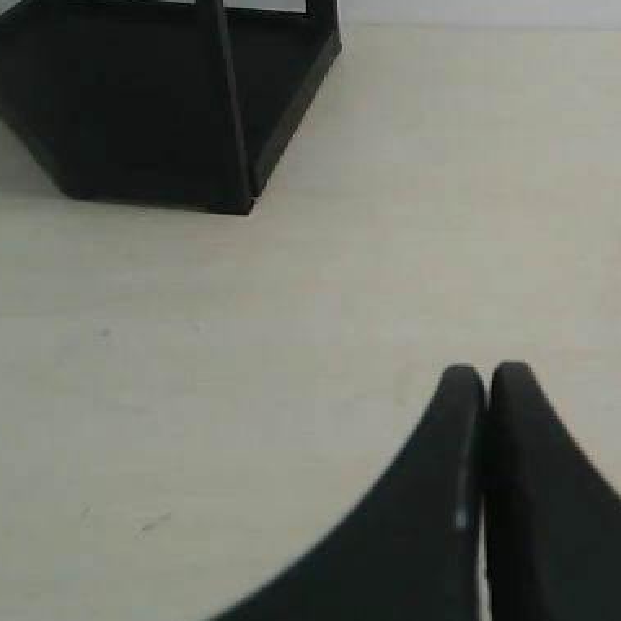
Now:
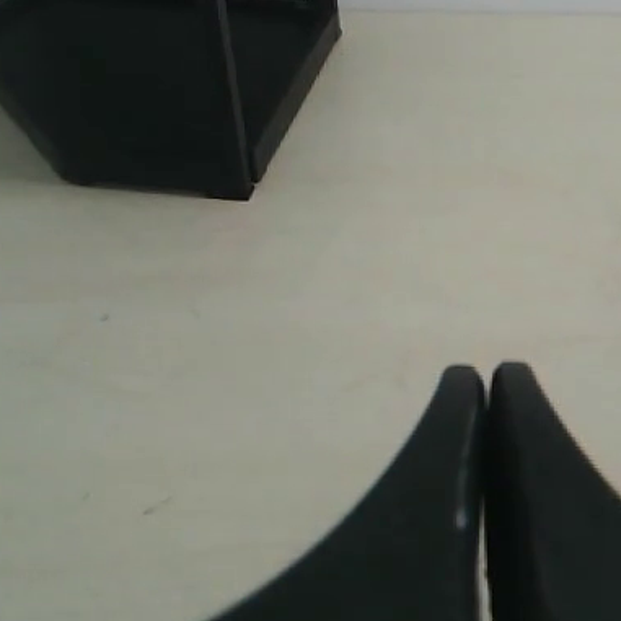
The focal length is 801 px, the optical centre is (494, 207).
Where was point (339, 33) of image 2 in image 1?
[340, 47]
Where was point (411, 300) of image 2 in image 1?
[410, 315]
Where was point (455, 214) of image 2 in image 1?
[455, 228]
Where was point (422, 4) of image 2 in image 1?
[423, 19]
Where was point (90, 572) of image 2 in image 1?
[88, 589]
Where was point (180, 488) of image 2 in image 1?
[178, 503]
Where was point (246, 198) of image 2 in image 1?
[247, 212]
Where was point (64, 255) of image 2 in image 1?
[64, 269]
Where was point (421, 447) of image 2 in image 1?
on the gripper
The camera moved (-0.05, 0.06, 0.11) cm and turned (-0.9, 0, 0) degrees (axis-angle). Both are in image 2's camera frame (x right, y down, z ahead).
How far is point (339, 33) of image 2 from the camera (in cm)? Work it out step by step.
In image 1: (340, 47)
Lens distortion: small
Without the rotation = (340, 47) rotated by (0.9, 0, 0) degrees = (339, 34)
Parallax in y = 34 - 33 = 1 px, too small to triangulate
Depth by eye ≈ 64.4 cm
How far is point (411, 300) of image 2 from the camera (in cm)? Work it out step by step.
In image 1: (410, 315)
Lens distortion: small
Without the rotation = (410, 315) rotated by (0.9, 0, 0) degrees = (410, 302)
Parallax in y = 302 - 300 = 2 px, too small to triangulate
Depth by eye ≈ 39.4 cm
